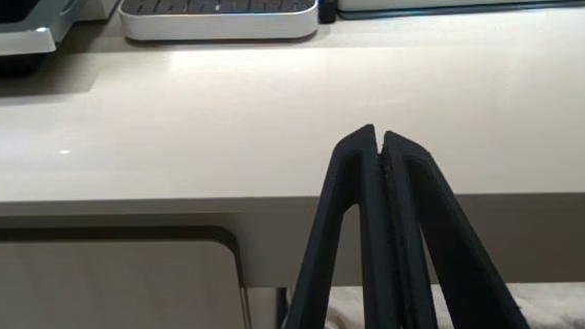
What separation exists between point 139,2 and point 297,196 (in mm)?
306

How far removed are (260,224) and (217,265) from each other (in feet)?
0.152

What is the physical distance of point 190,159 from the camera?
20.05 inches

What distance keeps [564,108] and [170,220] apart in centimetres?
32.5

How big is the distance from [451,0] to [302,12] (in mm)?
160

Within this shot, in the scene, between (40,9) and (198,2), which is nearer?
(40,9)

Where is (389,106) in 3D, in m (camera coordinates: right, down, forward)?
(0.081, -0.047, 0.555)

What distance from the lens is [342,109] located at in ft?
1.820

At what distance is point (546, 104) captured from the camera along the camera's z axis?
1.797 feet

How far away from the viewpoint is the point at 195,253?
494mm

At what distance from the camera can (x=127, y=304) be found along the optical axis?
53.3 cm

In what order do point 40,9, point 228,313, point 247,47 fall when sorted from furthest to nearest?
point 247,47, point 40,9, point 228,313

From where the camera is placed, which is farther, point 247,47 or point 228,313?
point 247,47

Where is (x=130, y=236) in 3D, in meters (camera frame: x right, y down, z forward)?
(-0.116, 0.052, 0.492)

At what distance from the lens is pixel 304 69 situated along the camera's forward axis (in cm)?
60.9

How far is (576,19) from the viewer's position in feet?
2.186

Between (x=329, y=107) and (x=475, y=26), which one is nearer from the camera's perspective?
(x=329, y=107)

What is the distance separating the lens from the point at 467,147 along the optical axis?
1.662 feet

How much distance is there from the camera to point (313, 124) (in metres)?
0.540

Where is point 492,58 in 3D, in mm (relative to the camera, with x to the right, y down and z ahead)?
(182, -96, 609)

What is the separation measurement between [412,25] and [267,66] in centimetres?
15.8

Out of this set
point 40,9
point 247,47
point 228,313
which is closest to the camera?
point 228,313

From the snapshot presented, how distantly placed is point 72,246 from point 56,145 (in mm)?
85
